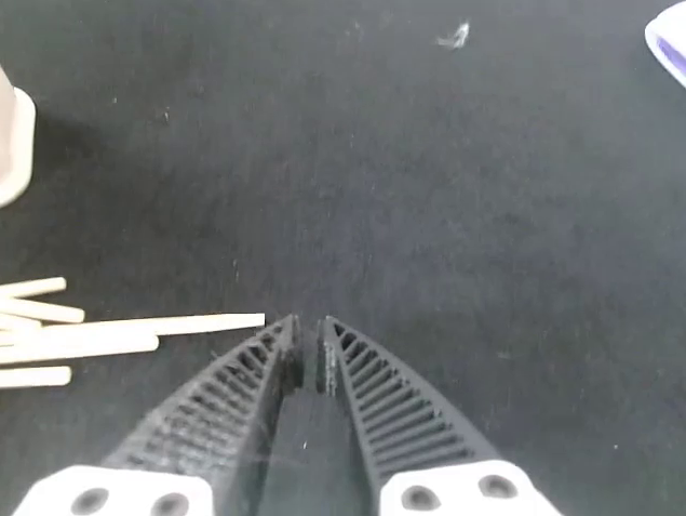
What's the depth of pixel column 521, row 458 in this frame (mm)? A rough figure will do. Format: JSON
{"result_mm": 171}
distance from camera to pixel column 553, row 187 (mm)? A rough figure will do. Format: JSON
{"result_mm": 226}
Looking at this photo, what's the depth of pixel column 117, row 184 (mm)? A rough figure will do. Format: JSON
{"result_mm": 210}
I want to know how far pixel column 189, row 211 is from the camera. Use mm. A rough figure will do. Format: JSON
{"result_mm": 207}
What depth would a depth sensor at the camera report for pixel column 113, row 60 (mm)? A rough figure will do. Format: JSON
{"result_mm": 244}
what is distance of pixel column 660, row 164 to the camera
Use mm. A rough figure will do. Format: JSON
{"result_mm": 237}
